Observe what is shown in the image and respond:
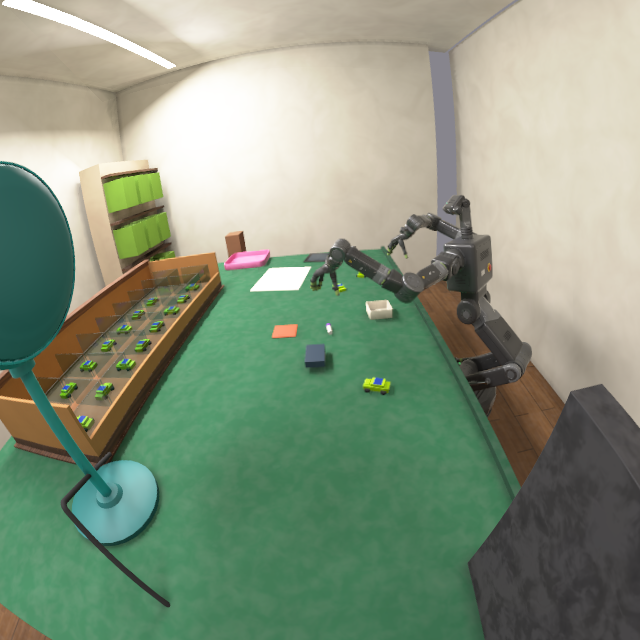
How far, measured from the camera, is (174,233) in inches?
142.73

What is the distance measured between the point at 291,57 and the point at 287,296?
2.784 m

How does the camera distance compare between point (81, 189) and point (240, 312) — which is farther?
point (81, 189)

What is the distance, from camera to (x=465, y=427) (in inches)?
36.54

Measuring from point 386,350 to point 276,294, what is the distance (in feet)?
3.041

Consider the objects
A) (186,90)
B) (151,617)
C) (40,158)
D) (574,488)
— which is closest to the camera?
(574,488)

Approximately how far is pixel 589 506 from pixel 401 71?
3.895 metres

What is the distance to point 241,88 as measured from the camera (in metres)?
2.841

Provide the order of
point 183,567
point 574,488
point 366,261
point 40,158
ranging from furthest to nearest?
point 40,158 > point 366,261 > point 183,567 > point 574,488

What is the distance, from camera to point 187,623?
0.444 metres

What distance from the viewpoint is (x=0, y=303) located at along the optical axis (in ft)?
1.125

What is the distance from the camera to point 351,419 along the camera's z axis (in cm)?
102.9

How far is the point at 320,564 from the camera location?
0.596 meters

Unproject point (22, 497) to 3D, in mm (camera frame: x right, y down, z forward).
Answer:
(-1056, 630, 666)

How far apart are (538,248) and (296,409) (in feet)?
7.277

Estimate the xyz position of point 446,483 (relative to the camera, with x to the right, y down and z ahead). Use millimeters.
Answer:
(346, 447, 758)

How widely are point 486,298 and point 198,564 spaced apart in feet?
5.630

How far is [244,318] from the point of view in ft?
5.823

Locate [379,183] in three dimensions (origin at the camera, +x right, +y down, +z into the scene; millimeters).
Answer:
(666, -1528, 3350)

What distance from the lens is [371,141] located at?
3130 mm

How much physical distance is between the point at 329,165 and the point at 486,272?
2418 mm

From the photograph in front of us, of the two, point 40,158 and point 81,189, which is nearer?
point 40,158
